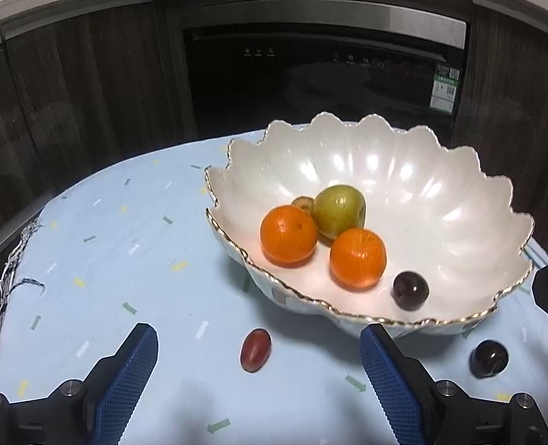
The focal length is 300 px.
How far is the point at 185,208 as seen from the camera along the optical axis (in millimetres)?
314

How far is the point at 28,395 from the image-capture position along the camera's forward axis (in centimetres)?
13.7

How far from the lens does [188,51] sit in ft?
1.99

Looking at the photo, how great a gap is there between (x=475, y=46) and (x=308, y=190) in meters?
0.39

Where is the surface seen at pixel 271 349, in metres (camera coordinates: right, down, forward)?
(-0.001, 0.086, 0.190)

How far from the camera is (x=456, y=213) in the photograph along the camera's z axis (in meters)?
0.27

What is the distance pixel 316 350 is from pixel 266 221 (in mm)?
103

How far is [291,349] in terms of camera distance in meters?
0.19

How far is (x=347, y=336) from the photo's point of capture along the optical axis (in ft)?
0.64

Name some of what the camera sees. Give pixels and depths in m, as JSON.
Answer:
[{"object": "scalloped bowl", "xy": [433, 176], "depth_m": 0.299}, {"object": "cloth-covered table", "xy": [143, 256], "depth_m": 0.257}, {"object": "red grape", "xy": [256, 349], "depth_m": 0.180}]

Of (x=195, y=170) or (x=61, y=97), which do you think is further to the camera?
(x=61, y=97)

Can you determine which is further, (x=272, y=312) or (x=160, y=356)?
(x=272, y=312)

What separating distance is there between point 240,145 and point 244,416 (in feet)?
0.79

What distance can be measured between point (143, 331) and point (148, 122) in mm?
661

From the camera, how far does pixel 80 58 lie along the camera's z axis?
418mm

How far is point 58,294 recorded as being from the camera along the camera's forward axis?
216 mm

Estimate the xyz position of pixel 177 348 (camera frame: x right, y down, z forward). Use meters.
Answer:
(-0.067, 0.087, 0.188)

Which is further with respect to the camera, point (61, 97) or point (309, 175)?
point (61, 97)
